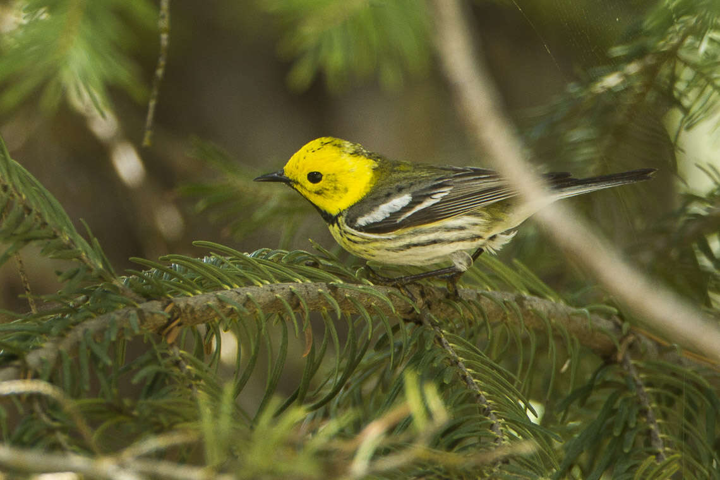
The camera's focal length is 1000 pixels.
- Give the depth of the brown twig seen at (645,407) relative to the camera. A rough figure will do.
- 27 cm
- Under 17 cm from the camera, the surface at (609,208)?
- no
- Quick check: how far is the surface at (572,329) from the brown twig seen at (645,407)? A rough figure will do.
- 3 cm
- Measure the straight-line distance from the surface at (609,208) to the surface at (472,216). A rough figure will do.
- 5 cm
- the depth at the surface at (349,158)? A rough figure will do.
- 40 cm
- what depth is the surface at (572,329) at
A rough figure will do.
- 29 cm
